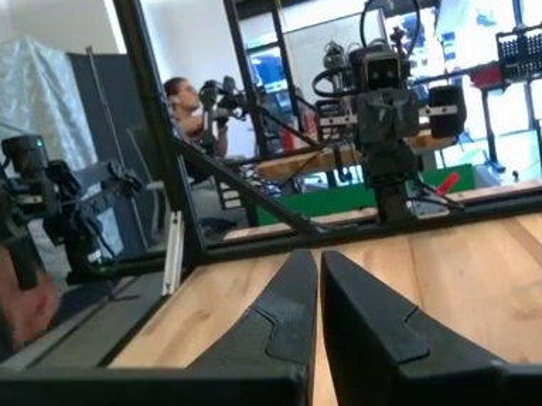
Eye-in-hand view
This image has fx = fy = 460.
- Which of point (459, 225) or point (416, 365) is the shorter distance from the camera? Answer in a sentence.
- The nearer to the camera, of point (459, 225) and point (416, 365), is point (416, 365).
- Please determine how far apart point (176, 343) and point (459, 225) are. Round it. Answer in a sentence.
- The 3D distance between point (176, 343) and point (459, 225) comes to 47 centimetres.
- Which would the camera see as farther away: point (176, 343) or point (307, 6)? Answer in a sentence.
- Between point (307, 6) and point (176, 343), the one that lies farther from the camera is point (307, 6).
- depth from camera for point (111, 71)
Round it. Answer in a sentence.
- Seen from the camera, point (111, 71) lies at a depth of 356 centimetres.
- I want to know how far point (493, 115) is from the camera. Round it. Answer in a sentence.
- The scene depth at point (493, 115) is 386 centimetres.
- Estimate the true distance between point (307, 6) and point (111, 71). Round it. Answer in a sentence.
- Point (307, 6) and point (111, 71) sit about 170 centimetres from each other.
